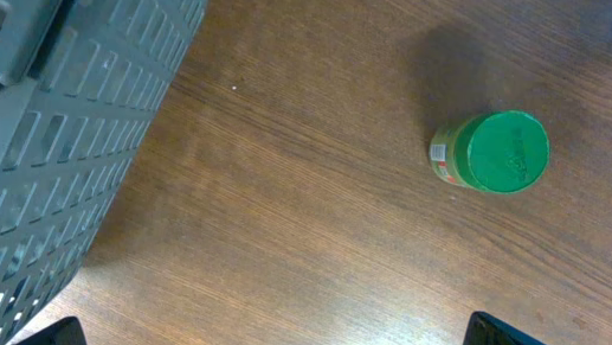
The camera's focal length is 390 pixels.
Input: Would panning the wrist camera slightly left bring the green-lidded jar nearer the image centre?
Output: no
Input: In an unaltered print of this photo, which half, right or left, should you tell a friend to check for the green-lidded jar?
Output: right
